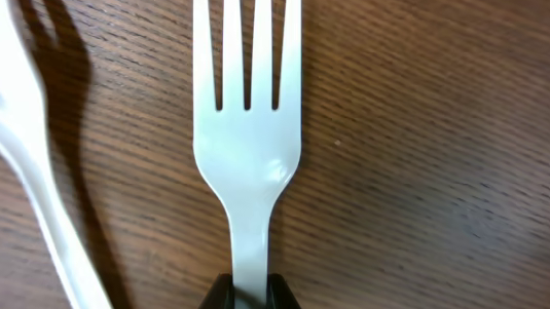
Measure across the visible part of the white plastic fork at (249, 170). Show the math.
Real size ≈ 2.7 cm
Endpoints: (199, 170), (294, 170)
Size in pixels = 294 - 199 = 95 px
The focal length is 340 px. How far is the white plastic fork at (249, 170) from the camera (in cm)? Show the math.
Depth = focal length * real size / size in pixels = 340 * 2.7 / 95 = 9.7 cm
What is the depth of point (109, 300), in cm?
10.4
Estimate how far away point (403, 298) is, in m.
0.114
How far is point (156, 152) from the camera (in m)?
0.098
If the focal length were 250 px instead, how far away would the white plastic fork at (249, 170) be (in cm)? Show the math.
Depth = focal length * real size / size in pixels = 250 * 2.7 / 95 = 7.1 cm
